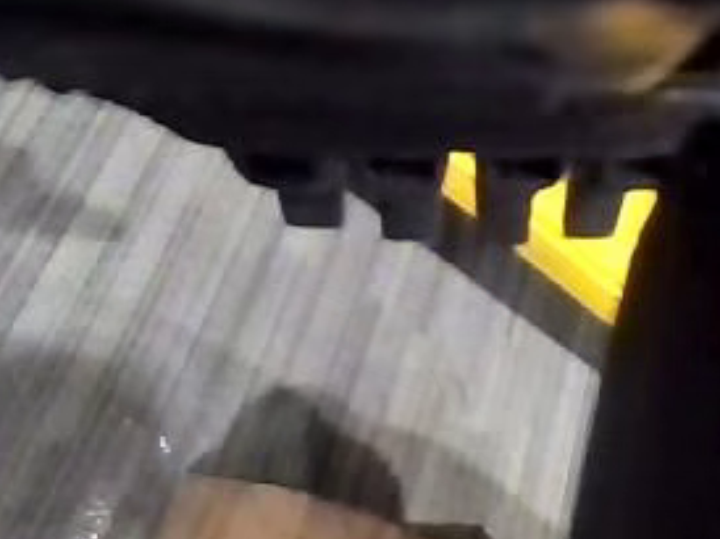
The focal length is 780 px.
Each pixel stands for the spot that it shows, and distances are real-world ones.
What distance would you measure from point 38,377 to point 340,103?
0.643 m

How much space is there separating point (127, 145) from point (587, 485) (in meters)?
0.689

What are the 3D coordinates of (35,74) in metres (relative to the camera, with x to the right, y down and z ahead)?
(-0.026, -0.016, 0.070)

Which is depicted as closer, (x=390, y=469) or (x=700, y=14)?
(x=700, y=14)

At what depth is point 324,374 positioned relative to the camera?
811 millimetres

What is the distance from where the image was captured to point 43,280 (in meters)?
0.662

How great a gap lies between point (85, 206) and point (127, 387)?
15.5 centimetres

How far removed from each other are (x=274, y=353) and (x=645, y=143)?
71.9cm

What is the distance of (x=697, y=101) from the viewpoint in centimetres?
6.0

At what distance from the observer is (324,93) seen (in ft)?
0.213

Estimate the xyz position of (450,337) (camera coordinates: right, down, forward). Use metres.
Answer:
(0.108, 0.081, 0.916)

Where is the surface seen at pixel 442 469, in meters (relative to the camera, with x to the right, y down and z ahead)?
(0.097, 0.231, 0.898)

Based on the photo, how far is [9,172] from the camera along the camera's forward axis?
2.141 ft

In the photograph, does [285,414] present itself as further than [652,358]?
Yes

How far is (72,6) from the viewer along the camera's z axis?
0.183ft

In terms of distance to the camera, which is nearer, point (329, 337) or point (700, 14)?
point (700, 14)

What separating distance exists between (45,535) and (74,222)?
24.8 cm

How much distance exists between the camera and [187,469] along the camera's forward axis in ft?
2.361

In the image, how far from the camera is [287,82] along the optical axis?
0.207 feet

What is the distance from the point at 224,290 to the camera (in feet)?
2.463

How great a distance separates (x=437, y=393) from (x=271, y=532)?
365 millimetres

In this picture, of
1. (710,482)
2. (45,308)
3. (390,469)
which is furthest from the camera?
(390,469)

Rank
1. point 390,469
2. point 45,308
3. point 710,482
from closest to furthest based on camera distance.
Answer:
point 710,482, point 45,308, point 390,469
